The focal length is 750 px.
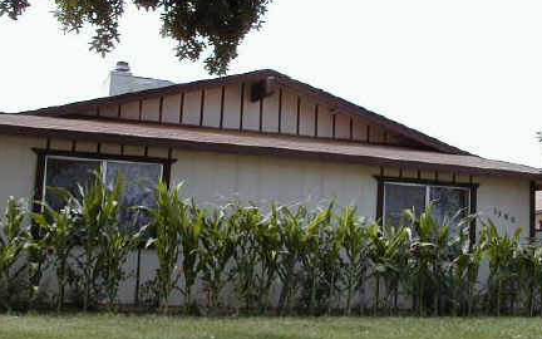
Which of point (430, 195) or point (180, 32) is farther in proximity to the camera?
point (430, 195)

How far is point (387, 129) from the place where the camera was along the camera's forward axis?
13894 millimetres

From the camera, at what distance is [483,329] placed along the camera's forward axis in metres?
8.79

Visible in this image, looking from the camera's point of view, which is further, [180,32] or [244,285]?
[244,285]

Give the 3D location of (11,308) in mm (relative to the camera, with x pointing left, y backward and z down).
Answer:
(3096, -8836, 1656)

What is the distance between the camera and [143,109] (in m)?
12.7

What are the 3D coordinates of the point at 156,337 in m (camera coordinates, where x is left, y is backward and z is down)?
(1.07, -6.95, 1.57)

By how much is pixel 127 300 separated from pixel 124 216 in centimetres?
120

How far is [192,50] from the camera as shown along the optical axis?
681cm

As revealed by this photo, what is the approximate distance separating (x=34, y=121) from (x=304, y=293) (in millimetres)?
4494

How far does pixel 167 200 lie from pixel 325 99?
502 centimetres

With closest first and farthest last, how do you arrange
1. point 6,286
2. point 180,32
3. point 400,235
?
point 180,32 < point 6,286 < point 400,235

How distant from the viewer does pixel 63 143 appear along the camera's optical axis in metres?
10.3

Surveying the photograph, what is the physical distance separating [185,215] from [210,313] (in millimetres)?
1277

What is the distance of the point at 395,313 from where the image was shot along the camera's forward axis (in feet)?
35.8

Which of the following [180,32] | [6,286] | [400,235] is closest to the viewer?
[180,32]

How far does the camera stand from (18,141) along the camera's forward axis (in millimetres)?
10061

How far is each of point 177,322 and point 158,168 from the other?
297 cm

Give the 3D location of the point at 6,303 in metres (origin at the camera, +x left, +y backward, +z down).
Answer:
(3.11, -8.72, 1.58)

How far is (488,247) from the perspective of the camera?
11.1 m

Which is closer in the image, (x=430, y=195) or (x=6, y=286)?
(x=6, y=286)

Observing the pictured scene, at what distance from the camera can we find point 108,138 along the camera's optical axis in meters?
9.97

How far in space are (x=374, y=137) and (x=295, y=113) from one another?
158 centimetres
